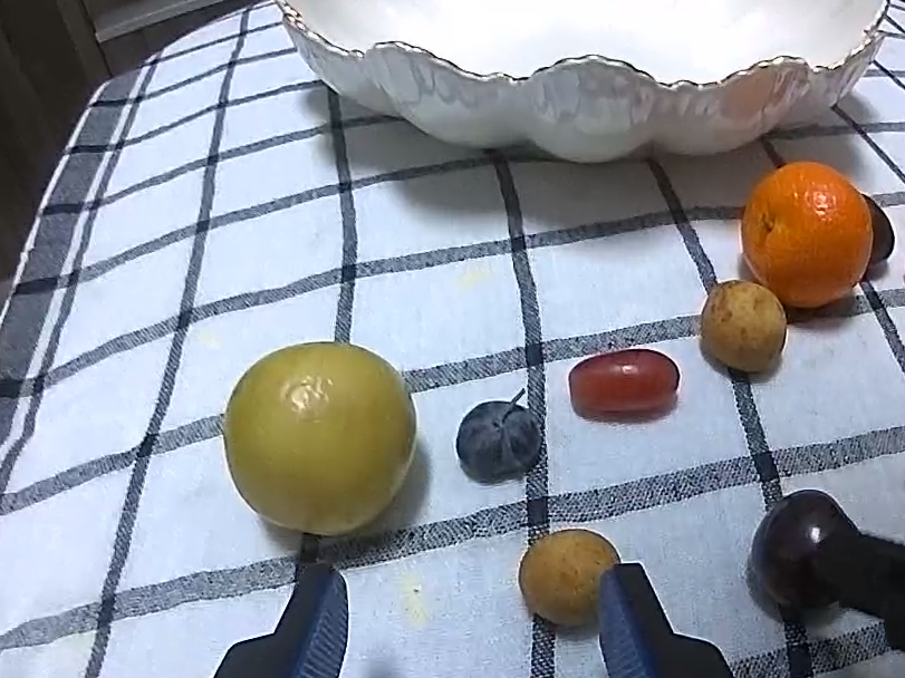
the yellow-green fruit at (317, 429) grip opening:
4.4 cm
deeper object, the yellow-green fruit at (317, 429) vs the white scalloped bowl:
the white scalloped bowl
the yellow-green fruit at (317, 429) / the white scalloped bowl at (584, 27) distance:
30.0 cm
